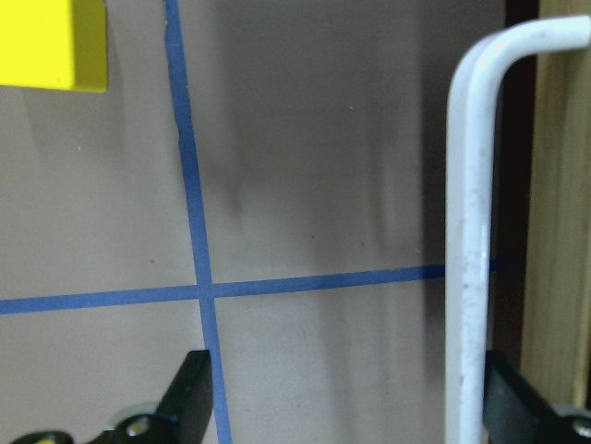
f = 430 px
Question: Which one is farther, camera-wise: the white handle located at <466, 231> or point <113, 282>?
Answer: Point <113, 282>

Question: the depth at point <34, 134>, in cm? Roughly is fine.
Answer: Around 25 centimeters

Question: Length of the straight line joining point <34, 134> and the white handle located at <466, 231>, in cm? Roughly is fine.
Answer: Around 25 centimeters

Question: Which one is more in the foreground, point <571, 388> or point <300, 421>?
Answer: Point <571, 388>

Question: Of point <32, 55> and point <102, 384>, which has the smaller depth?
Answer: Point <32, 55>

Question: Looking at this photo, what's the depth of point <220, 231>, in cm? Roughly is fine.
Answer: Around 28 centimeters

